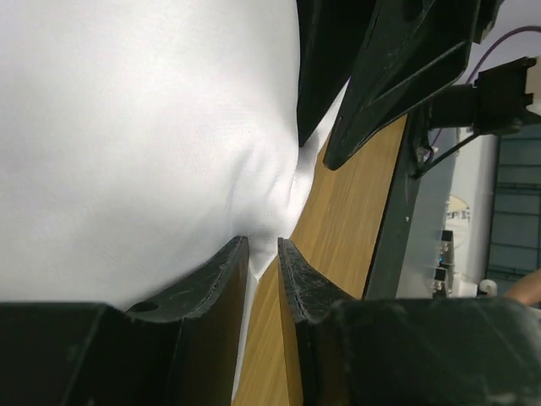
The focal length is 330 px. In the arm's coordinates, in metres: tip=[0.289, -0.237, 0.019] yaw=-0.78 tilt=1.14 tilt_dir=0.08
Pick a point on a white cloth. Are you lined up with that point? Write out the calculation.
White cloth: pixel (149, 150)
Where the gripper would land if lowered vertically: (245, 241)
Offset right in the picture ≈ -0.048 m
Offset up in the picture ≈ 0.040 m
Picture right, in the arm's axes = (cos(yaw), sin(yaw)) = (cos(-0.78), sin(-0.78)) = (0.711, -0.703)
Picture up, in the arm's axes = (-sin(yaw), cos(yaw)) = (0.703, 0.711)
Move = offset right × picture right + offset up × picture up = -0.048 × (0.711, -0.703) + 0.040 × (0.703, 0.711) = (-0.006, 0.062) m
Target = tip + move = (0.289, -0.237) + (-0.006, 0.062) = (0.283, -0.175) m
Length of the move = √((-0.006)² + 0.062²) = 0.062 m
Lined up (within 0.02 m)? 0.062 ≥ 0.02, so no
